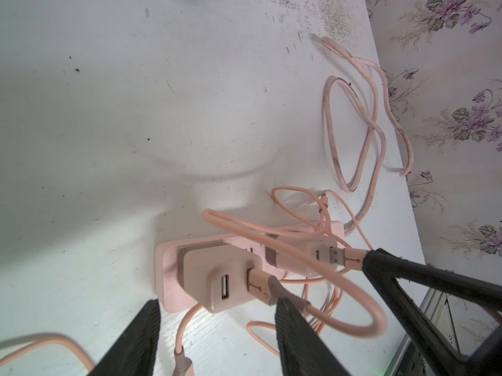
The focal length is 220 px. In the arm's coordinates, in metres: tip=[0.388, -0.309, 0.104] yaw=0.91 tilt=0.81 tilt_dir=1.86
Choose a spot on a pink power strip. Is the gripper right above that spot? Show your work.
Pink power strip: at (173, 297)
Spot straight below the gripper: (194, 293)
Offset right in the picture ≈ 0.001 m
Offset up in the picture ≈ -0.012 m
Picture right, in the arm's axes = (cos(yaw), sin(yaw)) = (cos(0.91), sin(0.91)) = (0.614, 0.790)
Picture up, in the arm's axes = (-sin(yaw), cos(yaw)) = (-0.790, 0.614)
Move = offset right * picture right + offset up * picture up = 0.001 * (0.614, 0.790) + (-0.012) * (-0.790, 0.614) = (0.010, -0.007) m
Goal = tip + move = (0.388, -0.309) + (0.010, -0.007) = (0.398, -0.316) m
Length of the move = sqrt(0.010^2 + (-0.007)^2) = 0.012 m
Lined up (within 0.02 m)? 0.012 < 0.02, so yes
